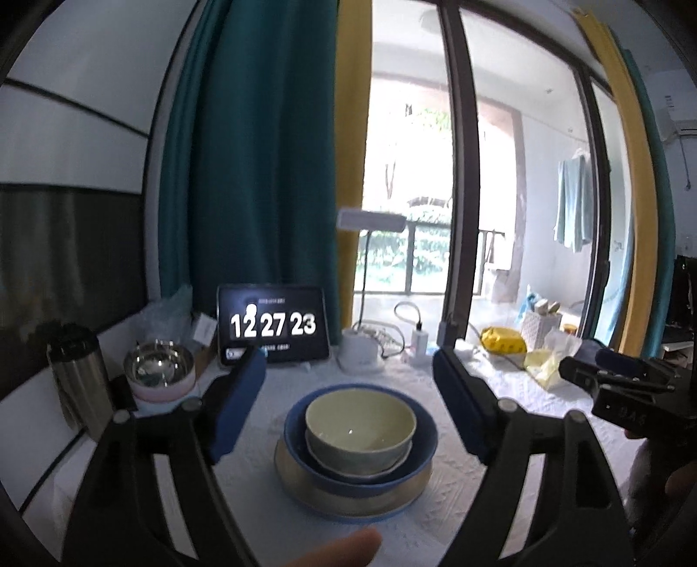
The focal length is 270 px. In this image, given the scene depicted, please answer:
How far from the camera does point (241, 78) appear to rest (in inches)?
18.28

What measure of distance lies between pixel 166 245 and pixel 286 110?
414 mm

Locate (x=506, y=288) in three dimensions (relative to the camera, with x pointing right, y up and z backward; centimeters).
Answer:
(154.4, -6.9, -225.8)

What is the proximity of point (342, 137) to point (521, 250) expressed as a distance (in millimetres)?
2343

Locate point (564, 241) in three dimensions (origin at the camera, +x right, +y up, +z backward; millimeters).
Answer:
(1700, 311, -1554)

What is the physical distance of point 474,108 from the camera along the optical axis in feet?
2.155

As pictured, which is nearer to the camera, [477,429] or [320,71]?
[477,429]

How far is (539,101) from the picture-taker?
5.687 ft

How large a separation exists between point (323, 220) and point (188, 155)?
1.195ft

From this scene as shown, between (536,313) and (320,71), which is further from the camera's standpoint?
(536,313)

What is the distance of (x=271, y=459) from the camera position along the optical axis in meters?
0.297

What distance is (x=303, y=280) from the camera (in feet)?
2.042

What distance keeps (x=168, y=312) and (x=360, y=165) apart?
1.652ft

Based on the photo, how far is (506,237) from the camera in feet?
7.092

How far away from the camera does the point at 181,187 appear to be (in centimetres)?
50.0

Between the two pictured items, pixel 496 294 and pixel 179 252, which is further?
pixel 496 294

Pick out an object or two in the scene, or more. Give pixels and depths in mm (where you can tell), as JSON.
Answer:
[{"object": "pale green bowl", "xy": [361, 429], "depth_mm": 283}, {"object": "blue bowl", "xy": [417, 441], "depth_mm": 250}, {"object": "beige plate", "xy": [348, 495], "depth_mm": 199}, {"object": "steel flask", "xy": [80, 379]}, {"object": "steel bowl", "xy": [159, 364], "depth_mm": 331}]

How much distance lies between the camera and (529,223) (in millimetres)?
2095
